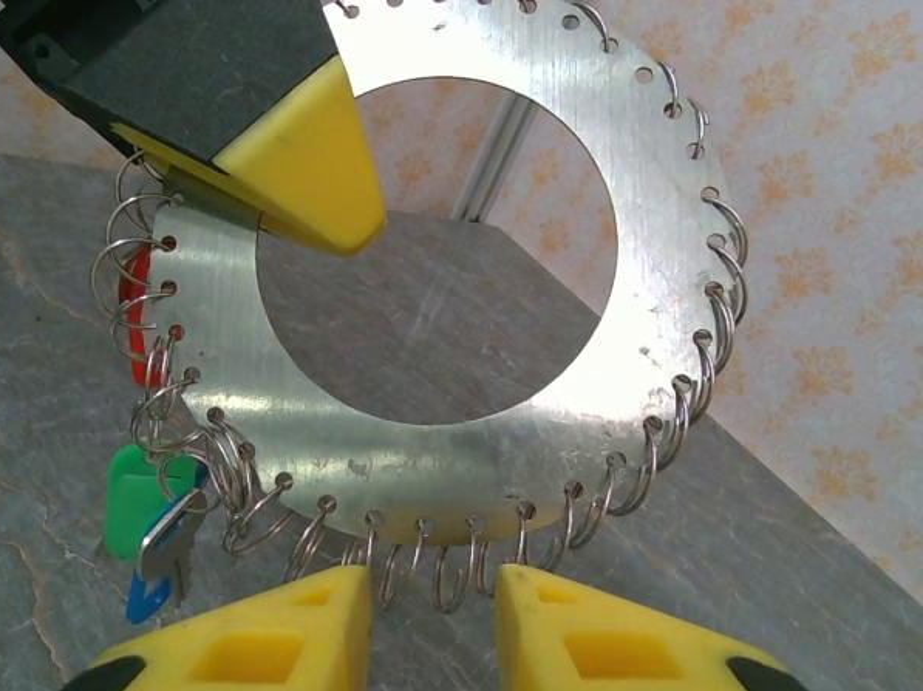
Horizontally, the bare silver key is offset from the gripper to the left.
The z-distance from the camera to the bare silver key is 6.0 in.
